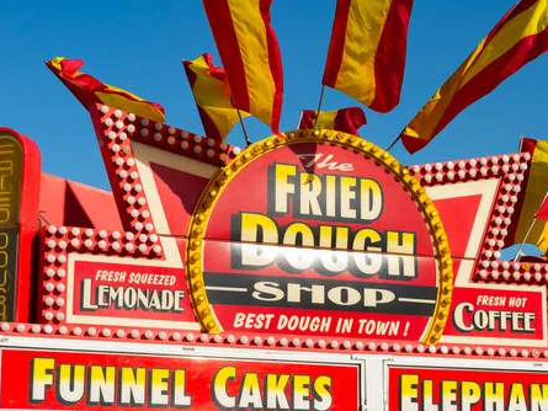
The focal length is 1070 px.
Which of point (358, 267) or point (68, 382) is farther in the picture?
point (358, 267)

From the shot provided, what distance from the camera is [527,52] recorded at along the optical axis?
17428mm

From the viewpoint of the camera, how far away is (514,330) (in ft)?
56.4

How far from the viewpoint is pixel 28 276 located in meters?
14.4

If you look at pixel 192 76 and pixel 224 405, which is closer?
pixel 224 405

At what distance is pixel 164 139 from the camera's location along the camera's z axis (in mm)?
15638

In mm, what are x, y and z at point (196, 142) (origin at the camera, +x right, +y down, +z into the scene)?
(-1148, -939, 15872)

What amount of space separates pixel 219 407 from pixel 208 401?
178 mm

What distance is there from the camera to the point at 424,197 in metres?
16.9

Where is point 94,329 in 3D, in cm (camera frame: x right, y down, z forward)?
(-238, 164, 1422)

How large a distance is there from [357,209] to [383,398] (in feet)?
9.96

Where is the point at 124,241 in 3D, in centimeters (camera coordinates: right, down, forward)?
(-209, 51, 1507)

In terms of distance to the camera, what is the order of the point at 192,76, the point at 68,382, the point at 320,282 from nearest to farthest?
the point at 68,382 < the point at 320,282 < the point at 192,76

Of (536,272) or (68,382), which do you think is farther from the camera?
(536,272)

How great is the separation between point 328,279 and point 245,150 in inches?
90.9

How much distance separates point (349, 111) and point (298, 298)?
13.9ft

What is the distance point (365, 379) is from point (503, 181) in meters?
4.67

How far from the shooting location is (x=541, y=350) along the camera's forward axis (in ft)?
56.6

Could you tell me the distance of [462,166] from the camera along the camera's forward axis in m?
17.5

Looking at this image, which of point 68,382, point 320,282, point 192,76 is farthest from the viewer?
point 192,76

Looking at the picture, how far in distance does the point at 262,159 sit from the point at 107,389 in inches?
171

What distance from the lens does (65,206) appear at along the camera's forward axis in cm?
1750

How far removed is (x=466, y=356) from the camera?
1650 centimetres
